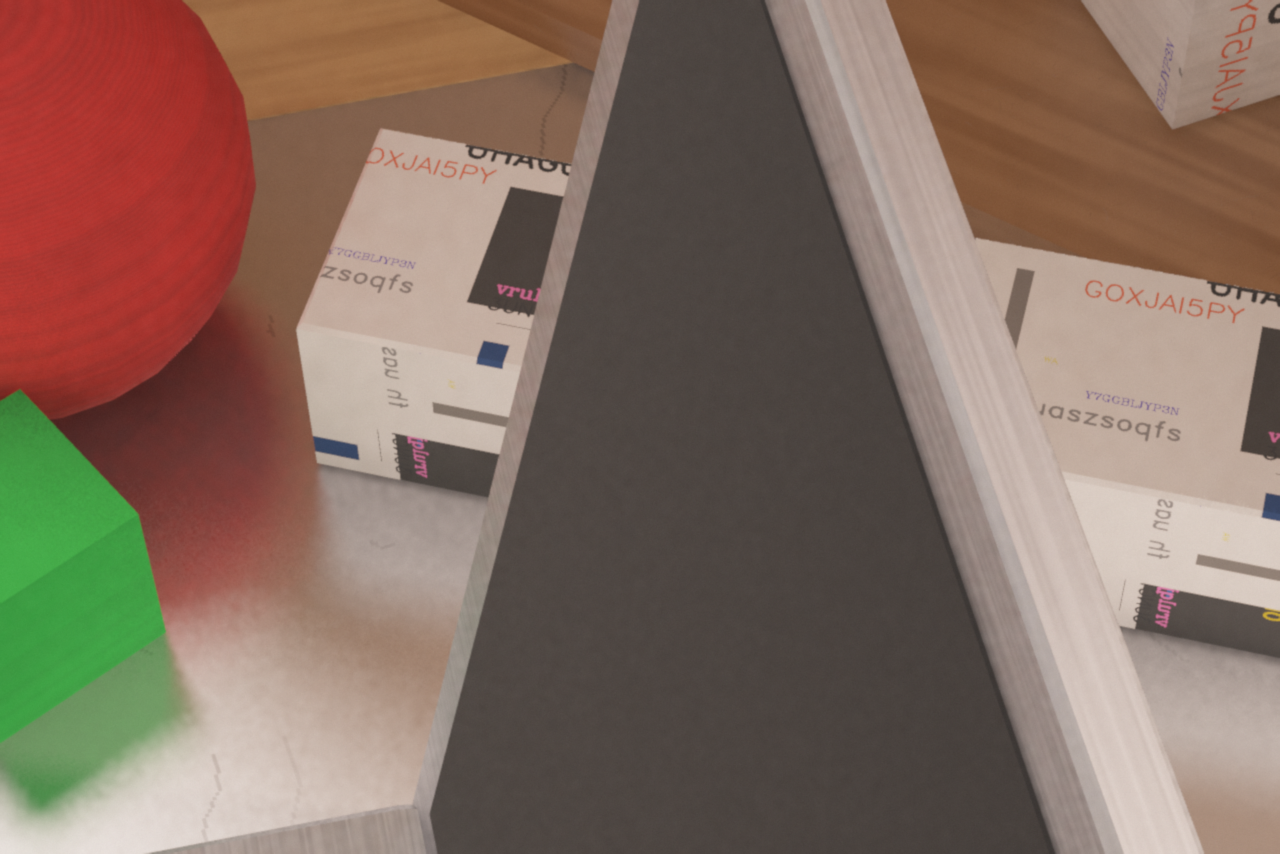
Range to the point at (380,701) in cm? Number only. 50.3
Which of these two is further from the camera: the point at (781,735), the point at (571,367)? point at (571,367)
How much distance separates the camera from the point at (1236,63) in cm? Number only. 55.5
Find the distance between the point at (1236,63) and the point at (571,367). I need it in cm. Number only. 22.0
